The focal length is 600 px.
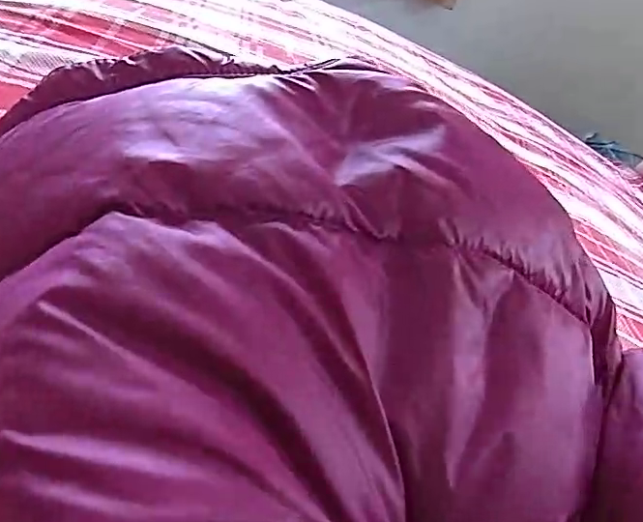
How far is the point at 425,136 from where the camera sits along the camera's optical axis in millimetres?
133

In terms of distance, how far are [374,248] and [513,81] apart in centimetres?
225.0

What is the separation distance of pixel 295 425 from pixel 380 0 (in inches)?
83.97

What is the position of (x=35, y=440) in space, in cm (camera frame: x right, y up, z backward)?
(-4.3, -2.5, -7.8)

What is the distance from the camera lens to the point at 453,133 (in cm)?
13.6

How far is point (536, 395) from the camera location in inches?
4.59

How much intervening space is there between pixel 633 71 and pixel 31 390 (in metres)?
2.52

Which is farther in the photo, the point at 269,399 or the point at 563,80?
the point at 563,80

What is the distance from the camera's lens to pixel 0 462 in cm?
7.7

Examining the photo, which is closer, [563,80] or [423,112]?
[423,112]

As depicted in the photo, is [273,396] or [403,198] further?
[403,198]

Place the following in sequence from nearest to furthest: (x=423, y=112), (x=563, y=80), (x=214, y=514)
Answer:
(x=214, y=514) → (x=423, y=112) → (x=563, y=80)

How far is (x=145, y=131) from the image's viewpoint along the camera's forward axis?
116 mm

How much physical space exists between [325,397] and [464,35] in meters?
2.19

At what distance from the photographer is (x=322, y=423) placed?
9.3cm

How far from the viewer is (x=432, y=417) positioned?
0.343 ft

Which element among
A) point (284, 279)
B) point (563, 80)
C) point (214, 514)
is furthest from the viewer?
point (563, 80)

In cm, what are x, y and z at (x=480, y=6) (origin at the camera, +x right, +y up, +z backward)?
(58.5, 95.1, -197.1)

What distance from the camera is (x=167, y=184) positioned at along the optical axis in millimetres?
106

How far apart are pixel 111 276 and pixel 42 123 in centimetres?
5.4

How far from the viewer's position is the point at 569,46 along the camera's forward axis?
2.03m

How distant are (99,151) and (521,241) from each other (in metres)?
0.09

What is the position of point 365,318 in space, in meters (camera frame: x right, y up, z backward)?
(0.008, -0.010, -0.106)
